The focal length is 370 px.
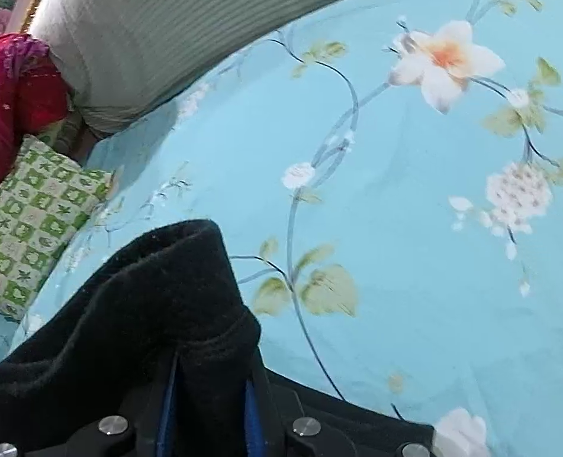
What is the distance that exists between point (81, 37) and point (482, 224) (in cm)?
68.5

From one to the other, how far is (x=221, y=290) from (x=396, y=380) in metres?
0.11

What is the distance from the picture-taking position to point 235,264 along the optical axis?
0.30 metres

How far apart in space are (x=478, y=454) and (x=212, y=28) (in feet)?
1.89

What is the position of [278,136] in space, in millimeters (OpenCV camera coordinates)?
(-1, -94, 364)

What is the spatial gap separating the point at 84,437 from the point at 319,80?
37.4 centimetres

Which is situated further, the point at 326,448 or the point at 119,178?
the point at 119,178

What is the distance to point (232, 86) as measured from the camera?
1.550 feet

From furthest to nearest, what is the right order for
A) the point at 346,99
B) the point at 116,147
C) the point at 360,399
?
the point at 116,147 → the point at 346,99 → the point at 360,399

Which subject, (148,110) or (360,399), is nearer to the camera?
(360,399)

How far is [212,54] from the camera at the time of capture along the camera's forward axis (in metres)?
0.54

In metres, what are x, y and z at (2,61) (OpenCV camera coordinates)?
(-0.509, -0.346, 0.494)

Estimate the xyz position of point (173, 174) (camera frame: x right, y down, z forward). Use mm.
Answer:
(-146, -77, 483)

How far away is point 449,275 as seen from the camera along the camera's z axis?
18.2 centimetres

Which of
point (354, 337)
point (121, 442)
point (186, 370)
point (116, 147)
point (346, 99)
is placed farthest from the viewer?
point (116, 147)

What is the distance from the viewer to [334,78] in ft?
1.16

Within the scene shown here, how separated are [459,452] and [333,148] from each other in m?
0.24

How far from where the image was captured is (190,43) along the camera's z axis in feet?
1.72

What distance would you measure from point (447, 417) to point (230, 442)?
98mm

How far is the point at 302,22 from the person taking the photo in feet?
1.37

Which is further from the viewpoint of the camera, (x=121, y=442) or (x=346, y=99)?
(x=346, y=99)

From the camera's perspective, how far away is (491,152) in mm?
208

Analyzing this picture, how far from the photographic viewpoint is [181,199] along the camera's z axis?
426 mm
